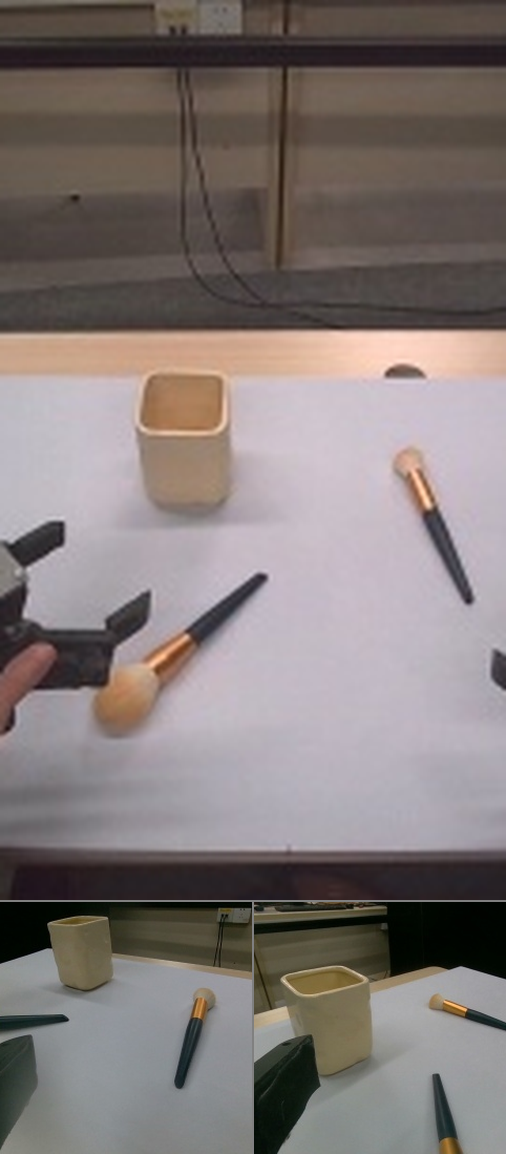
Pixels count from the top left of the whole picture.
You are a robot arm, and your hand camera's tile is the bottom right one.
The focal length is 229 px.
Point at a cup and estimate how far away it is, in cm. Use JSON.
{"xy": [332, 1021], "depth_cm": 24.0}
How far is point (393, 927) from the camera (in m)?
1.37
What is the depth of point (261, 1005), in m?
1.38
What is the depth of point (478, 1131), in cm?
21.8
